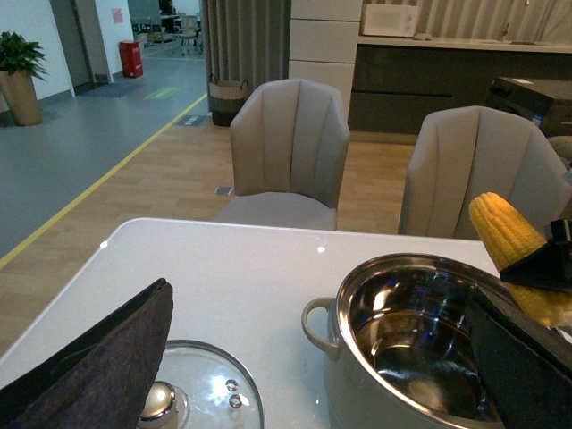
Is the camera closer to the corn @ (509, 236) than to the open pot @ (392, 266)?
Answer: Yes.
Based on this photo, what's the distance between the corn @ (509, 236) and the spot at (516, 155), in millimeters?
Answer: Around 959 mm.
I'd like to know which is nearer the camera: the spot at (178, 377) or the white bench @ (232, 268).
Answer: The spot at (178, 377), by the look of it.
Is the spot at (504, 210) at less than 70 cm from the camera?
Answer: Yes.
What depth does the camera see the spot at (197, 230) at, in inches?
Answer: 31.1 in or so.
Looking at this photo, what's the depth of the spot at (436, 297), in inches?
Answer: Close to 18.5 in.
